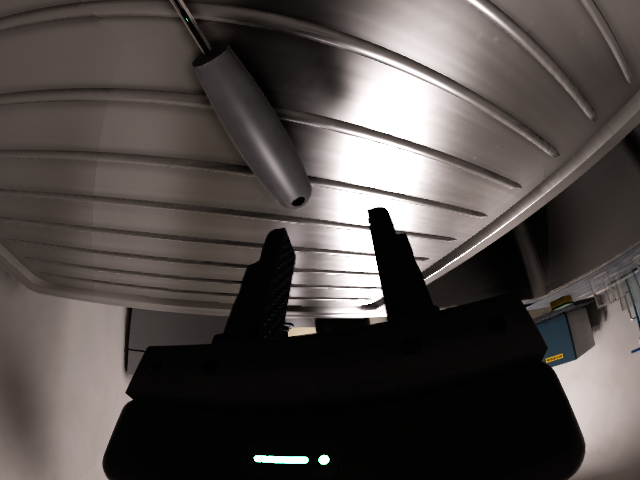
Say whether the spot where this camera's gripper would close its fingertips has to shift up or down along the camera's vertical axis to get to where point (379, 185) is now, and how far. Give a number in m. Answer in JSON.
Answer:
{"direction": "up", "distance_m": 0.033}

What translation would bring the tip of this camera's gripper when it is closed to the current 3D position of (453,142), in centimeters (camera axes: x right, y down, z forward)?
(7.6, -5.6, 0.1)

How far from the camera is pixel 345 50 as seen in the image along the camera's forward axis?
104 mm

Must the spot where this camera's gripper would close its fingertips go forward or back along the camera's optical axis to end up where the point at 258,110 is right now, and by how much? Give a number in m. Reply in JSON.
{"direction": "back", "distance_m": 0.050}

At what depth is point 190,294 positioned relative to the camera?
34.1 cm

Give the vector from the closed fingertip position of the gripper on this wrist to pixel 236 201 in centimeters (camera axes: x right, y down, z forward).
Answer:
(-6.2, -2.3, 3.5)

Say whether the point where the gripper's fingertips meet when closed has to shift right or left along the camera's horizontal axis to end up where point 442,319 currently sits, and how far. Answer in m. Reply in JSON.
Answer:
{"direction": "right", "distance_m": 0.023}

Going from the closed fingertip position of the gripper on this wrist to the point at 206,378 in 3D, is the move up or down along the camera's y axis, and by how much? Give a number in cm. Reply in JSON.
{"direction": "down", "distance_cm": 3.9}

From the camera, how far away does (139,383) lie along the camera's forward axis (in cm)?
6.6

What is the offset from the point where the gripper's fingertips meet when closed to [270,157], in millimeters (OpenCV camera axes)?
(-28, -34, -28)

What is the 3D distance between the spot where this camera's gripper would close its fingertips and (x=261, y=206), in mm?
66

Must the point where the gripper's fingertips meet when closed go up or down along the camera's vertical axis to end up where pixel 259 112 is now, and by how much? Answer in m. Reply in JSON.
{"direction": "up", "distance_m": 0.047}

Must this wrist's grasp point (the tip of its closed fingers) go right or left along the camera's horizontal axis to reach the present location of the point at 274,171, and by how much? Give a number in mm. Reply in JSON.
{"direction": "left", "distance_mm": 27}

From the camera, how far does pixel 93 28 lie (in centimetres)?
7.1

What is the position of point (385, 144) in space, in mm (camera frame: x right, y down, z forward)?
(37, -53, 154)

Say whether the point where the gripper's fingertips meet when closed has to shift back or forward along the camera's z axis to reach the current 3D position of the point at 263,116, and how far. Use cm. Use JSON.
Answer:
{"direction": "back", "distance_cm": 4.6}

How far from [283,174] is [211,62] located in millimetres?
69

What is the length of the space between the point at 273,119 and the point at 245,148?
1.8cm

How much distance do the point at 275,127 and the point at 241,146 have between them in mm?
17

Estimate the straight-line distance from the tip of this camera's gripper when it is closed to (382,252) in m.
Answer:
0.048
